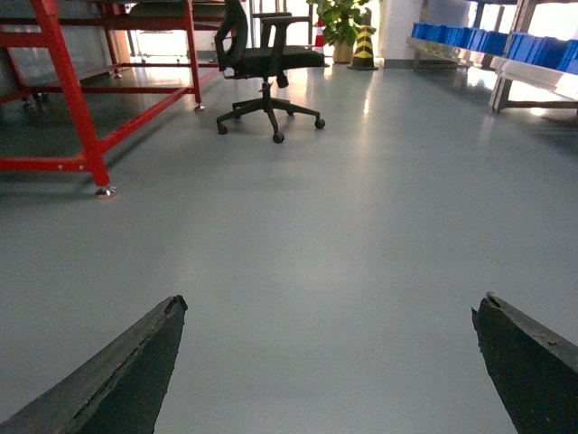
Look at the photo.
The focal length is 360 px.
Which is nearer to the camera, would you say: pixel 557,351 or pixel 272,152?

pixel 557,351

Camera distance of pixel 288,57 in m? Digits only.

1.901

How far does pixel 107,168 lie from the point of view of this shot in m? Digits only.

1.688

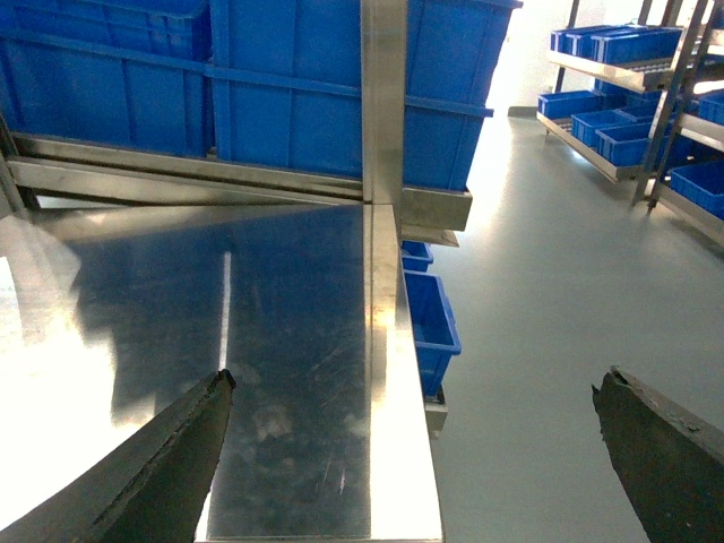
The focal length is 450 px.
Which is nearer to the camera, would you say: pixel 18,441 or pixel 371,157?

pixel 18,441

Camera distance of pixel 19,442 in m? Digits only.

0.338

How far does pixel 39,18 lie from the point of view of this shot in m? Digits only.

0.724

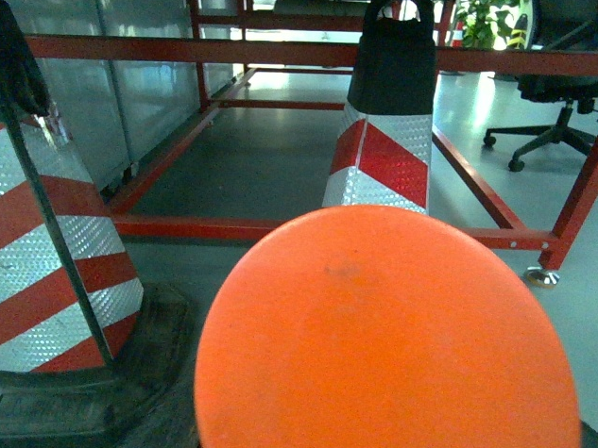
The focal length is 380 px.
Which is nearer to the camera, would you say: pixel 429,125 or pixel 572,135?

pixel 429,125

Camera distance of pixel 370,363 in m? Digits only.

0.065

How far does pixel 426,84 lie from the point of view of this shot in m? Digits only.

0.505

